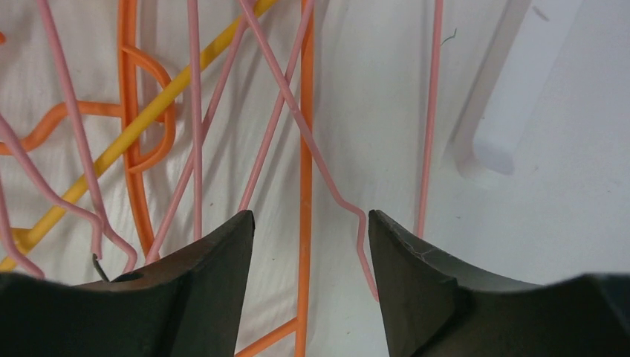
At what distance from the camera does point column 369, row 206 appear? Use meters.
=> About 0.20 m from the camera.
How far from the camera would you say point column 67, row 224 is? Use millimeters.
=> The camera is 185 mm from point column 67, row 224.
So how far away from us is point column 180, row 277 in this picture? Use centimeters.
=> Its depth is about 7 cm.
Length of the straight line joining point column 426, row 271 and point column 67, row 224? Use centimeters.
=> I get 20 cm.
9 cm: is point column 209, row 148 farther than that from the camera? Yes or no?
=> Yes
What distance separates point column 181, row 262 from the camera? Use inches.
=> Maybe 3 in.
